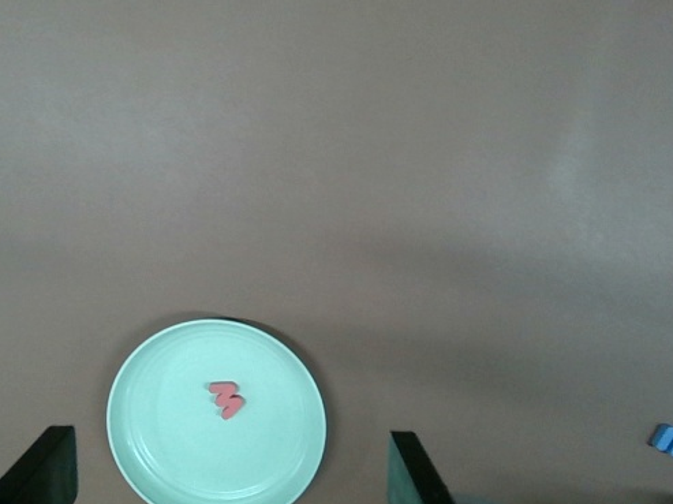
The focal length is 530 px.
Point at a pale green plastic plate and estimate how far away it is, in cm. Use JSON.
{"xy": [215, 473], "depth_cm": 50.5}
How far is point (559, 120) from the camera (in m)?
0.454
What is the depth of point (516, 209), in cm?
46.5
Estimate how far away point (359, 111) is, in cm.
46.2
